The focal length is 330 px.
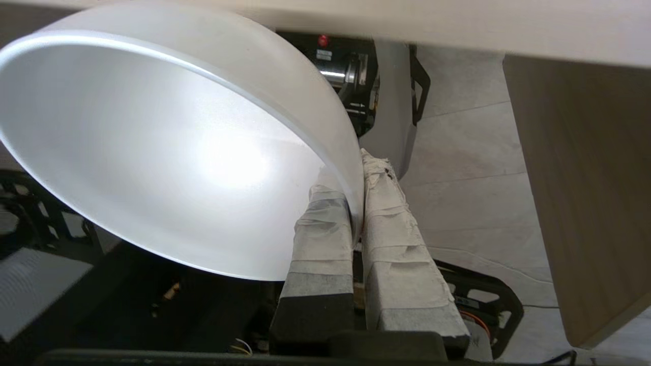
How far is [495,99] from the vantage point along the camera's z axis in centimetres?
107.9

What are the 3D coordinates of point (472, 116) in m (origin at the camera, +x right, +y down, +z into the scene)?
(0.511, -0.242, 1.150)

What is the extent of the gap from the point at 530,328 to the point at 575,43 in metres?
2.832

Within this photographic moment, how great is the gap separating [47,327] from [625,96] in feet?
2.278

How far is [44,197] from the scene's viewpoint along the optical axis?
48.8 cm

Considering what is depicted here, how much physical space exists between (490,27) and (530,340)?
10.191 feet

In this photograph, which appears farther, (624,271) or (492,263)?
(492,263)

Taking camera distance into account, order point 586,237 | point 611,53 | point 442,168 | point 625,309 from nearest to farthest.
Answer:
point 611,53 < point 625,309 < point 586,237 < point 442,168

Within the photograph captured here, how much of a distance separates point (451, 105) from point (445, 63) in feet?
0.537

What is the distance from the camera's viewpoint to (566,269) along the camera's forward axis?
46.8cm

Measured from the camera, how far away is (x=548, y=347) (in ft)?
8.481

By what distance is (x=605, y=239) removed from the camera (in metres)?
0.384

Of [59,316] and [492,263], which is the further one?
[492,263]

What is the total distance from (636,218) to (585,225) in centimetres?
9.9

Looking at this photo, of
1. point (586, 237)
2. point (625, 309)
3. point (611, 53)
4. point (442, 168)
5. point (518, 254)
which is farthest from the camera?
point (518, 254)

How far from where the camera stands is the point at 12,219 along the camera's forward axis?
0.485 meters

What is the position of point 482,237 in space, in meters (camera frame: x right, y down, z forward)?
(0.819, 0.278, 1.724)

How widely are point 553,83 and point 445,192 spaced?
0.965m

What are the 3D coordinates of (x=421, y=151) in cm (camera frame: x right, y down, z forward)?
(38.1, -13.9, 133.7)

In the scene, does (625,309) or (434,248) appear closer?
(625,309)

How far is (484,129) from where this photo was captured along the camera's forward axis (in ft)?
3.916

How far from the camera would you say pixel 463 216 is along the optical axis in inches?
63.85

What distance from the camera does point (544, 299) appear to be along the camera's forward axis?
2.071 meters
